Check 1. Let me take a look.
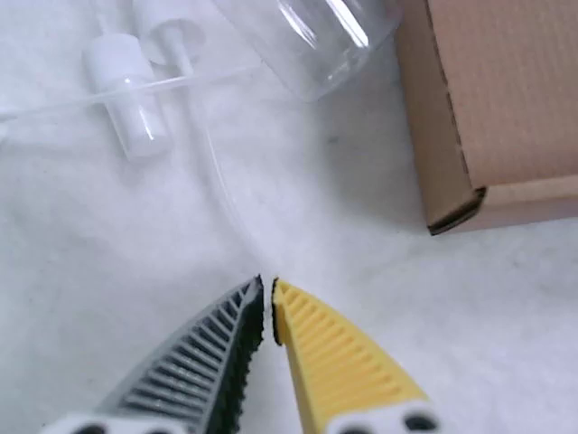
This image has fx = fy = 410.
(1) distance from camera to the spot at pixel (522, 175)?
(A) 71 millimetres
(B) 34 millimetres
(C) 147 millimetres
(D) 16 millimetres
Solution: C
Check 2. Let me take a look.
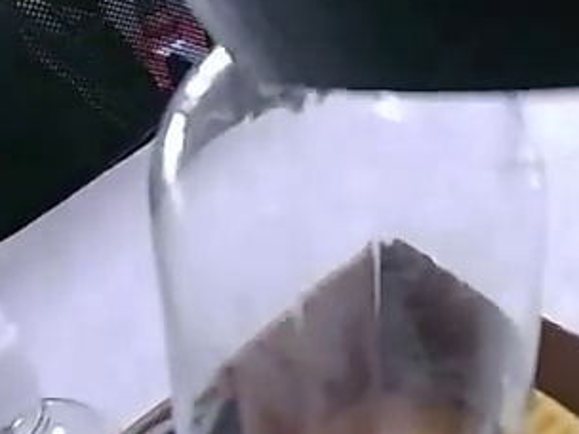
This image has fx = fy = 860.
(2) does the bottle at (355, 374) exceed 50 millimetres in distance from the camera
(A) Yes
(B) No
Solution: A
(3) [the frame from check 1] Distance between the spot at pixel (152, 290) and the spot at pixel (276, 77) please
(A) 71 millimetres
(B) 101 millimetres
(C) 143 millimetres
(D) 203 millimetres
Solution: B
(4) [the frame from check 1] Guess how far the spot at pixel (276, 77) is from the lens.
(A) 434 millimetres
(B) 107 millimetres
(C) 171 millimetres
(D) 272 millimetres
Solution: C
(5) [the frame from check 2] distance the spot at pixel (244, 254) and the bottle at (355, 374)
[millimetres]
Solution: 17 millimetres
